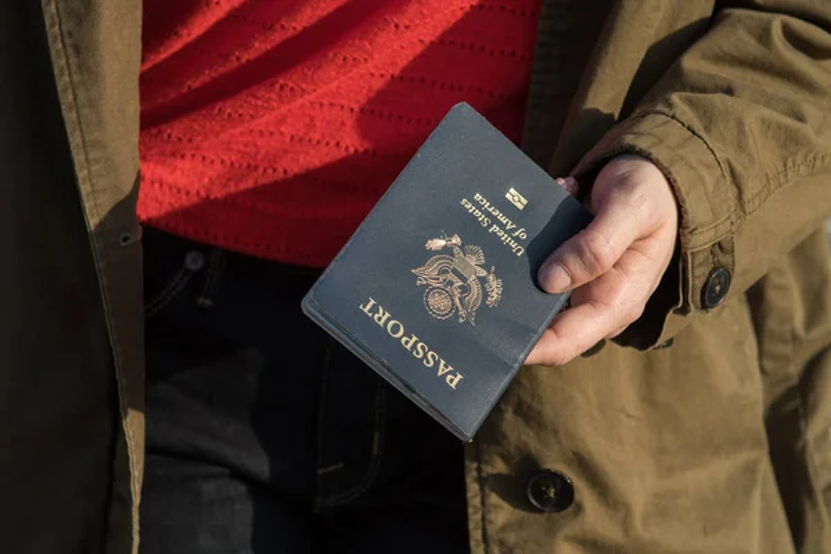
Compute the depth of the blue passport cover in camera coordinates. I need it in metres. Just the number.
0.666
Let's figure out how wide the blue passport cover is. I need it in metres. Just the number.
0.097
